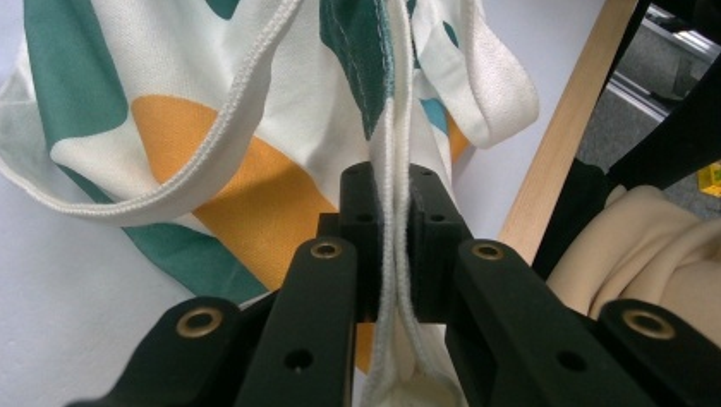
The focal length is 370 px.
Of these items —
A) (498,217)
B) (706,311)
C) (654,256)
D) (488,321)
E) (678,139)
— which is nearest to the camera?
(488,321)

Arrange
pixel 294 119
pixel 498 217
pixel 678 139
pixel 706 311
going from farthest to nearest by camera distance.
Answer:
pixel 678 139, pixel 706 311, pixel 498 217, pixel 294 119

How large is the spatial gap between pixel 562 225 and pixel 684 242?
83 mm

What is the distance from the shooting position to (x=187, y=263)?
16.4 cm

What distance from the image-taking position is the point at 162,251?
0.546 feet

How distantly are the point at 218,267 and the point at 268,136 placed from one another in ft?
0.201

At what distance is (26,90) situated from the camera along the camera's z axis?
0.177 m

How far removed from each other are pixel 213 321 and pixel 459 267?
4.6 centimetres

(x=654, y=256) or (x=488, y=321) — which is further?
(x=654, y=256)

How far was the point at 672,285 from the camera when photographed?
0.847 ft

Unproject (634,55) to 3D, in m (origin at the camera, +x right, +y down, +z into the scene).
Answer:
(0.888, -0.479, 1.199)

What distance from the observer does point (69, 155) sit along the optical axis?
0.462 feet

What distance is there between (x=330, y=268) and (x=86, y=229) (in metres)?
0.155

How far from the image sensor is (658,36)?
4.146 feet

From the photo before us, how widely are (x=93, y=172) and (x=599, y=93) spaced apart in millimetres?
346

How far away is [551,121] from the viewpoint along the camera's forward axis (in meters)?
0.259

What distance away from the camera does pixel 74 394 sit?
0.485 feet

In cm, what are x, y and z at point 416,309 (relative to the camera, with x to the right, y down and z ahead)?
(1.3, 2.5, 8.6)

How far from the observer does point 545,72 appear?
10.53 inches

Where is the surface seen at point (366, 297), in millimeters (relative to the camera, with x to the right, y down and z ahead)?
(1, 22, 87)

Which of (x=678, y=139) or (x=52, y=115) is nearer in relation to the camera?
(x=52, y=115)

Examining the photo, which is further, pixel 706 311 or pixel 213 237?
pixel 706 311

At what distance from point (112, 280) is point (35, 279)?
30 mm
